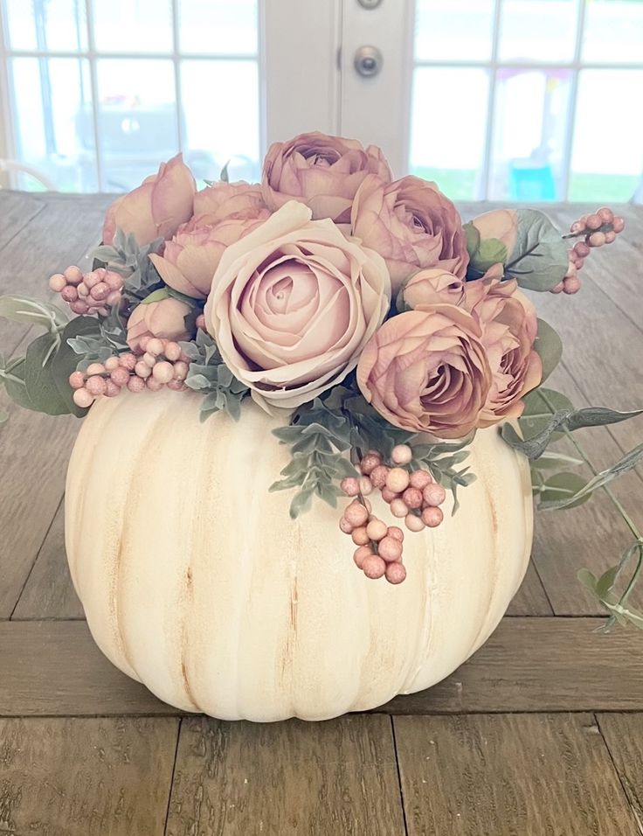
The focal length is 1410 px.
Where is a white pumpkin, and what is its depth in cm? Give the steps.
Location: (272, 572)
Edges: (69, 526), (502, 614)
Span in pixels = sqrt((502 - 69)**2 + (614 - 526)**2) = 442 px
True span ~ 23.3 cm
Depth = focal length * true span / span in pixels = 1410 * 23.3 / 442 = 74.3 cm
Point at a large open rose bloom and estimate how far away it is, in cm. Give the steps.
Location: (295, 306)
Edges: (257, 400), (328, 220)
Span in pixels = sqrt((328 - 257)**2 + (400 - 220)**2) = 193 px
True span ~ 9.3 cm
Depth = focal length * true span / span in pixels = 1410 * 9.3 / 193 = 67.9 cm
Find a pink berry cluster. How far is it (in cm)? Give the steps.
Location: (403, 504)
Edges: (371, 577), (406, 444)
Span in pixels = sqrt((406 - 371)**2 + (577 - 444)**2) = 138 px
True span ~ 6.5 cm
Depth = focal length * true span / span in pixels = 1410 * 6.5 / 138 = 66.4 cm
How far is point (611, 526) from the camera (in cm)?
101.2
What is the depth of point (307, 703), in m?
0.758
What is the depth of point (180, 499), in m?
0.724
